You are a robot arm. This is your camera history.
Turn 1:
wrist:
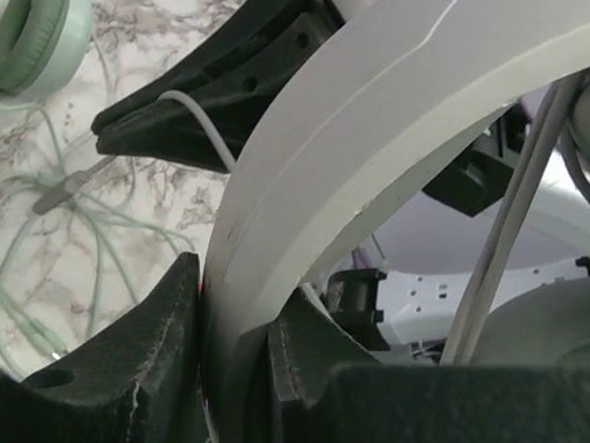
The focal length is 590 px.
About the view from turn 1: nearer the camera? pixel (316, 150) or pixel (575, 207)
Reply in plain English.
The nearer one is pixel (316, 150).

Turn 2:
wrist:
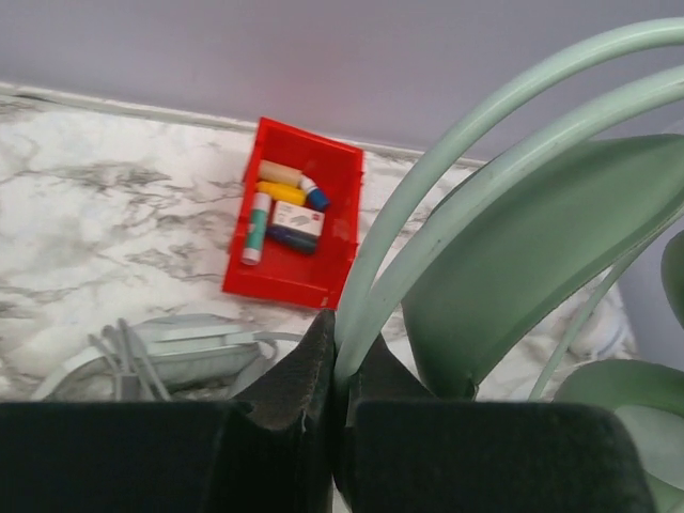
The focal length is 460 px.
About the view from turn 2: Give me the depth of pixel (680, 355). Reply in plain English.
Its depth is about 64.2 cm.

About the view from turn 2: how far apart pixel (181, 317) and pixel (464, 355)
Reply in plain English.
Roughly 36.7 cm in a straight line.

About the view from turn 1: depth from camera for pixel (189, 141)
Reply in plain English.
Roughly 30.4 cm from the viewpoint.

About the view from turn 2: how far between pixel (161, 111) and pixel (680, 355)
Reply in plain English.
I'd say 77.6 cm.

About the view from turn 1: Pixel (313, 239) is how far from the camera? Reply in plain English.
It's roughly 9.4 cm from the lens.

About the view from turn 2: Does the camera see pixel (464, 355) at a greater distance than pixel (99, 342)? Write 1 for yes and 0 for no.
0

